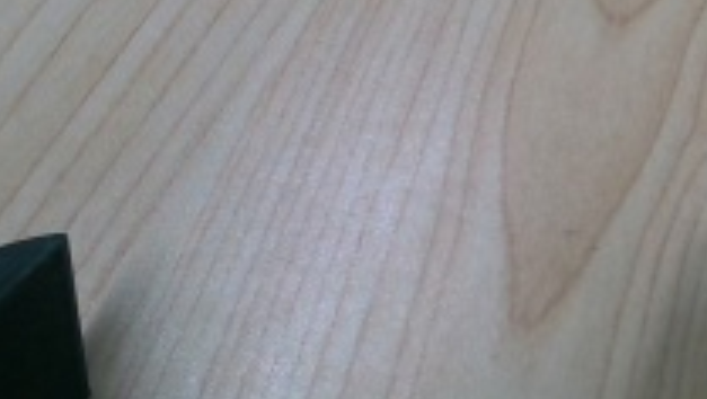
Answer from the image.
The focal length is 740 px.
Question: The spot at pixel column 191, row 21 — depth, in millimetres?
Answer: 106 millimeters

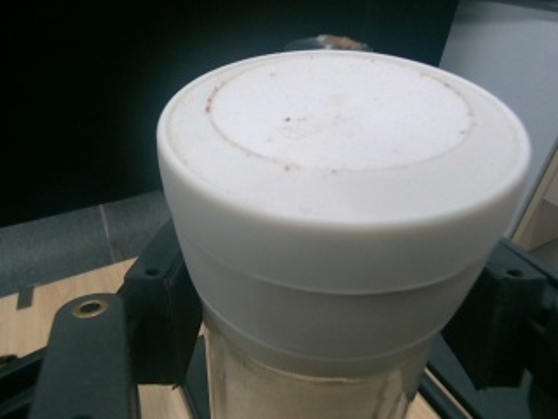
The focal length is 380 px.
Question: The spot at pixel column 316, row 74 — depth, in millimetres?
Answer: 78 millimeters

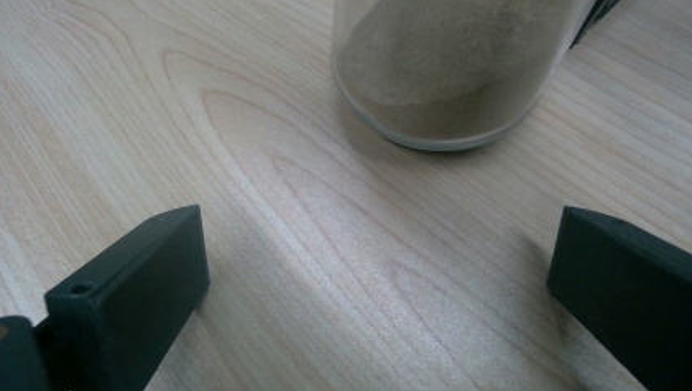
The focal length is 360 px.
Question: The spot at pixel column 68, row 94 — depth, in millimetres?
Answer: 133 millimeters

